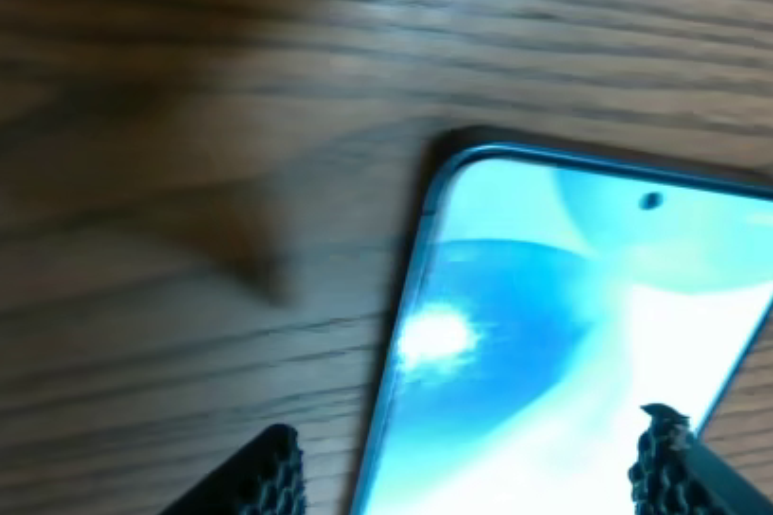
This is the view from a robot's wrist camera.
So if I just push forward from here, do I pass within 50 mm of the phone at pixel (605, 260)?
Yep.
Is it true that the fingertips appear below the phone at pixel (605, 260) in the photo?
Yep.
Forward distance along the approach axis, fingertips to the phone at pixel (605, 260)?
Close to 2.9 cm.
